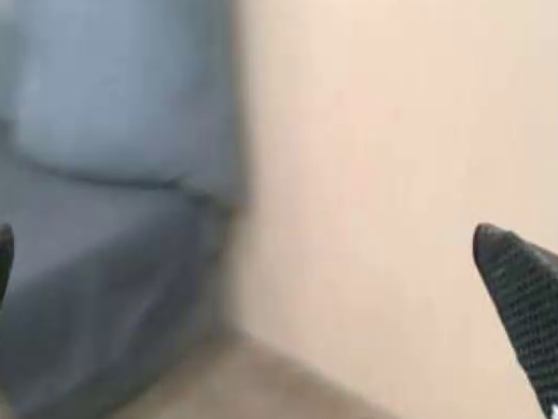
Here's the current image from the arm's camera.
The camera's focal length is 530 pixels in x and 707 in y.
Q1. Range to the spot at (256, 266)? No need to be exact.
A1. Approx. 44 inches.

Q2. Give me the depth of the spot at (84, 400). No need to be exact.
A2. Approx. 35 inches.

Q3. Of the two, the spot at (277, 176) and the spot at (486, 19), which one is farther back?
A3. The spot at (277, 176).

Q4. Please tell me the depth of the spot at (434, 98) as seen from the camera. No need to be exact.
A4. Approx. 31 inches.

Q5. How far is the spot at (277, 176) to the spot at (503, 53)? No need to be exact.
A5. Approx. 16 inches.

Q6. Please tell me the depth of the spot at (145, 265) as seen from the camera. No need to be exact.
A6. Approx. 38 inches.

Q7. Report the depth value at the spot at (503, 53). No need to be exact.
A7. Approx. 28 inches.

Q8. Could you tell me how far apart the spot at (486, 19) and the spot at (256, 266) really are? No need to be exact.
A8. Approx. 22 inches.

